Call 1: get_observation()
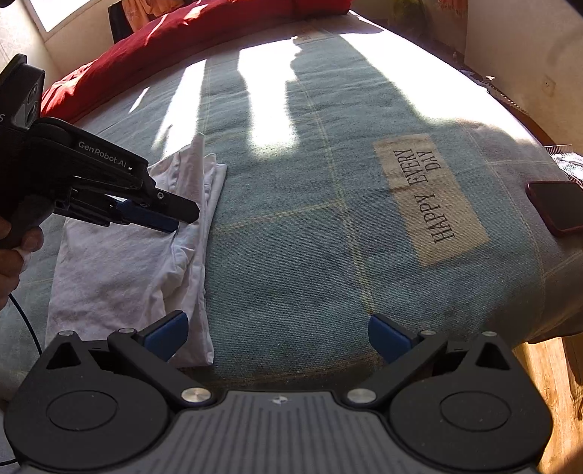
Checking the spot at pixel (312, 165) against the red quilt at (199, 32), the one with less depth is the spot at pixel (312, 165).
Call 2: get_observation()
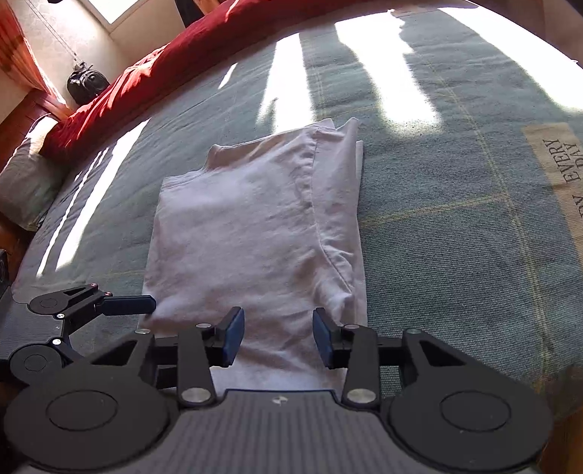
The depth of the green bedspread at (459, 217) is 0.185 metres.
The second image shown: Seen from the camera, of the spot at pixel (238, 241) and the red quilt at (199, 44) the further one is the red quilt at (199, 44).
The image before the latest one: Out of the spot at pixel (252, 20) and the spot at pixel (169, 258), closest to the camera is the spot at pixel (169, 258).
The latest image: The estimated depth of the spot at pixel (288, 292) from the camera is 0.191 metres.
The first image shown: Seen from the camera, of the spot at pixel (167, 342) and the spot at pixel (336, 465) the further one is the spot at pixel (167, 342).
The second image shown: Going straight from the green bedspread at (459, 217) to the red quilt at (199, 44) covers 0.832 metres.
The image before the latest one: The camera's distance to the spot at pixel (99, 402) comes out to 0.042 metres.
